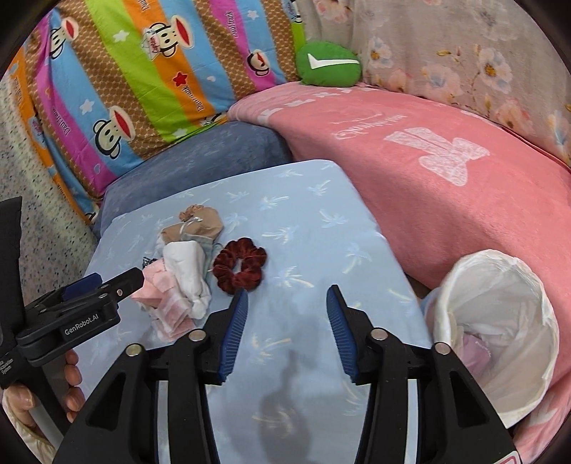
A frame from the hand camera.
> Which would the camera see as farther away: the scrunchie at (239, 266) or the spot at (354, 354)? Answer in a sentence.
The more distant is the scrunchie at (239, 266).
> From where this photo was taken, how far away is the spot at (191, 103)? I need it in mm. No need to be exact. Tell me briefly.
Maybe 768 millimeters.
> Estimate depth: the spot at (143, 261). I need it in mm. No need to be exact. Tell me briefly.
Estimated at 361 millimeters.
